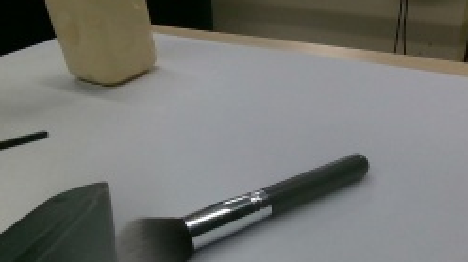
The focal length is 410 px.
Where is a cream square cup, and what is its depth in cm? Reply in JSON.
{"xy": [97, 4], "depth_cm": 39.9}
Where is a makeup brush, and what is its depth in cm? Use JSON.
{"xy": [159, 242], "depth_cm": 21.0}
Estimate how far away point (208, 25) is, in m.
1.435
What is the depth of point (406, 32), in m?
1.448
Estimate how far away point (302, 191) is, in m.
0.252
